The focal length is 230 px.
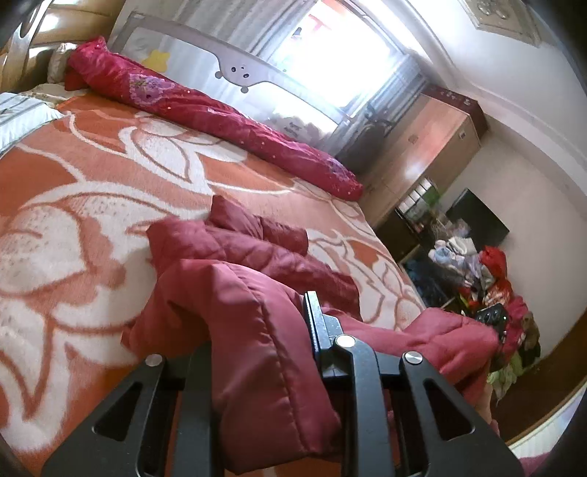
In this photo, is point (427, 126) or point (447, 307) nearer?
point (447, 307)

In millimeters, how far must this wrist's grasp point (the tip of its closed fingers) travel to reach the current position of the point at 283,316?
46

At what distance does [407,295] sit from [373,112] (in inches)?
88.22

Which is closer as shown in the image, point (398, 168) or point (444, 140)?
point (444, 140)

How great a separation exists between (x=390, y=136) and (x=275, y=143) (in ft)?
6.702

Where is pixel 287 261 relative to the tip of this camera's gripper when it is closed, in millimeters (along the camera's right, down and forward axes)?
(10, 2, 256)

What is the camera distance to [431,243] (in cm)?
171.1

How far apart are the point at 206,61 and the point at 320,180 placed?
1408 millimetres

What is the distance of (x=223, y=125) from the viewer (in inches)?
34.78

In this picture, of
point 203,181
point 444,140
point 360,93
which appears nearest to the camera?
point 203,181

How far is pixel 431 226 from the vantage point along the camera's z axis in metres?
1.770

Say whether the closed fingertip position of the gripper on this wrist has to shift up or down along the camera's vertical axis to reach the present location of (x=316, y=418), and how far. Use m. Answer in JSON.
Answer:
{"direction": "down", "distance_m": 0.021}

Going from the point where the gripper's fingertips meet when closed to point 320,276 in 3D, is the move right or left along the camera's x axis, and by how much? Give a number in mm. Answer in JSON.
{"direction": "right", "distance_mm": 73}

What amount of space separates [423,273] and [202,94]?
2.154m

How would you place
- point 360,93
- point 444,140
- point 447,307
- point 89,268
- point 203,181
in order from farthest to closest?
point 360,93
point 444,140
point 447,307
point 203,181
point 89,268

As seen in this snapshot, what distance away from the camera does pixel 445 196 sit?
2100mm

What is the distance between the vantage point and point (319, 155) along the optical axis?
1.277 metres

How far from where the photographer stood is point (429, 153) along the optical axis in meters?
1.851

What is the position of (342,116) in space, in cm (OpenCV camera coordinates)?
(47.1, -97.1, 155.1)

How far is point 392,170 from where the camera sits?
7.347 ft

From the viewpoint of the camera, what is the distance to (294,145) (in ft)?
3.827

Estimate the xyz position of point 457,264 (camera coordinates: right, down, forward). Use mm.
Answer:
(1392, 195, 1394)

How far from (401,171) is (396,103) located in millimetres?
899

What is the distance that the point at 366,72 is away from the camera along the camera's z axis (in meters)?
1.872

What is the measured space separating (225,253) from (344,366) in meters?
0.284

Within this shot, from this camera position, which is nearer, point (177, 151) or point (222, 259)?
point (222, 259)

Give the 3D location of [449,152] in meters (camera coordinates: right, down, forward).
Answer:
(1.741, -0.917, 1.747)
